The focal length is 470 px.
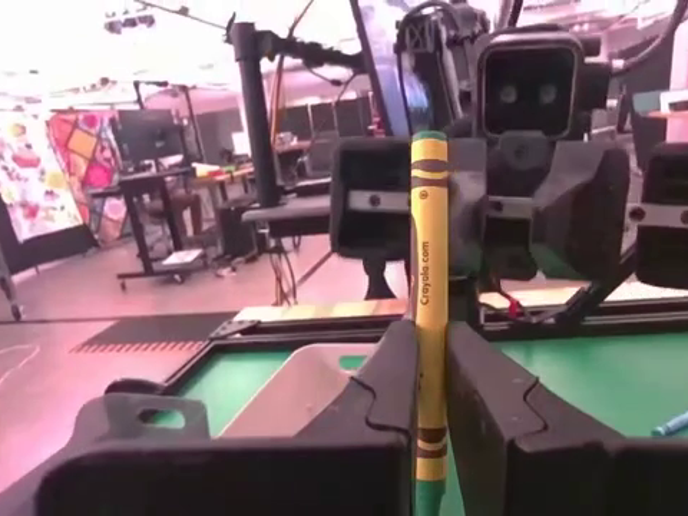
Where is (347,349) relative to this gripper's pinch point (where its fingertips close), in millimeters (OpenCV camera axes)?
(-16, 75, 380)

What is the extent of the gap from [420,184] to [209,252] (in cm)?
465.8

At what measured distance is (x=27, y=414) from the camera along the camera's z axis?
239.3cm

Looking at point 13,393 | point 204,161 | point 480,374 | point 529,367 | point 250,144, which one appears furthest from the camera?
point 204,161

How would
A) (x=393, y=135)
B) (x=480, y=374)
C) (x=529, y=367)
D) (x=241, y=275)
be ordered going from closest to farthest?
(x=480, y=374)
(x=529, y=367)
(x=393, y=135)
(x=241, y=275)

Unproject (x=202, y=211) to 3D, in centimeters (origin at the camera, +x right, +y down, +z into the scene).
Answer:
(-145.0, -48.3, 498.7)

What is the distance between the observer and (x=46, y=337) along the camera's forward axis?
338.5cm

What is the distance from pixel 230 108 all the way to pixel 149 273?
81.78 inches

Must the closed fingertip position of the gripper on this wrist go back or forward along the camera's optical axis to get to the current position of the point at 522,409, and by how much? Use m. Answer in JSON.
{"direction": "back", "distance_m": 0.045}

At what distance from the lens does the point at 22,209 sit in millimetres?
5118

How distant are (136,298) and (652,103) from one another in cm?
399.2

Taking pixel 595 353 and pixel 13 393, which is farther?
pixel 13 393

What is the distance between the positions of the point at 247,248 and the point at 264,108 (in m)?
3.552

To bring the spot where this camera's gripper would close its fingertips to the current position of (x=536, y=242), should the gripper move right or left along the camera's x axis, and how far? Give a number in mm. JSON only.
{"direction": "right", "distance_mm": 41}

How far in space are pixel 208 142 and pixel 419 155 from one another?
5.479 m

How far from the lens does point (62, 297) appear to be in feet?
13.835

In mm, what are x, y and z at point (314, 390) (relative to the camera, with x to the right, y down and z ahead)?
(-30, 139, 491)

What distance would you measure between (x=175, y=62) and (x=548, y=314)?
5376 mm

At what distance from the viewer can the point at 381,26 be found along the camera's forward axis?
898 mm

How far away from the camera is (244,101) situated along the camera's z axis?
1035 mm

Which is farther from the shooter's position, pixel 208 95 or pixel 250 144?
pixel 208 95

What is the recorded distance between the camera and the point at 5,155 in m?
4.993

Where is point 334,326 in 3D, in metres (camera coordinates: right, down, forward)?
(-0.013, 0.104, 0.712)

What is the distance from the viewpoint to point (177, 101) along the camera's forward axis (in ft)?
16.956

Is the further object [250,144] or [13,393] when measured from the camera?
[13,393]

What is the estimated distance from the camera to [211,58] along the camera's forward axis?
504.9 centimetres

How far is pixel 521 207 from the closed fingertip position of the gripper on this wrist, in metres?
0.124
